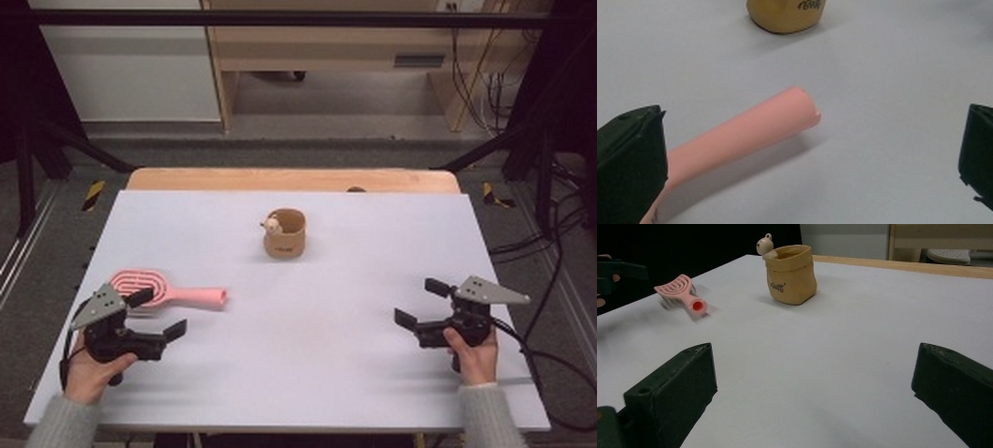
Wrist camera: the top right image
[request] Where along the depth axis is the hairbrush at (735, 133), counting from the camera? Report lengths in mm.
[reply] 173 millimetres from the camera.
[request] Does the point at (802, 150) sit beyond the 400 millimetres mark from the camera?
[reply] No.
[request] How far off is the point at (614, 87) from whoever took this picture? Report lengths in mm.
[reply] Roughly 223 millimetres.
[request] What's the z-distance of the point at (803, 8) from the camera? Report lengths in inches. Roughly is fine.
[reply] Roughly 12 inches.
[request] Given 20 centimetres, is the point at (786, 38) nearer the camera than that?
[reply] No.
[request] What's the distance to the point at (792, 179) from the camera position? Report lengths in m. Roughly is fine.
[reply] About 0.19 metres from the camera.
